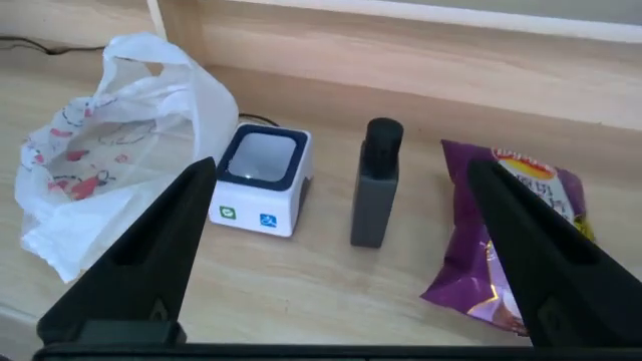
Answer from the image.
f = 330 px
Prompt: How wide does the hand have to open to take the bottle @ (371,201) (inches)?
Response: 1.4 inches

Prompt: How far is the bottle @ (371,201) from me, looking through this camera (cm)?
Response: 31.0 centimetres

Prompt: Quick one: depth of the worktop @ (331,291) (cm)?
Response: 33.1 centimetres

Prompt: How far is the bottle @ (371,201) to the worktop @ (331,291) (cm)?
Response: 10.3 centimetres

